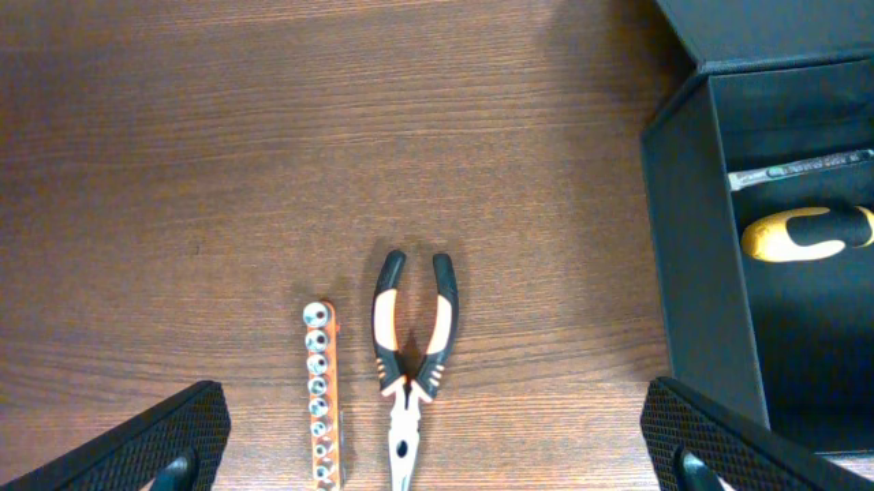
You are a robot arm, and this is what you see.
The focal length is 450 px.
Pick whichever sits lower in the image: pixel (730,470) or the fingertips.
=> Pixel (730,470)
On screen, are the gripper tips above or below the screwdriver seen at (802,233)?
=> Below
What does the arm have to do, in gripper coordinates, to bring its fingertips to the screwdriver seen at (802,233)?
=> 20.7 cm right / 3.1 cm down / 15.6 cm forward
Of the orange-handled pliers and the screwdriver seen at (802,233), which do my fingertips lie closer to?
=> The orange-handled pliers
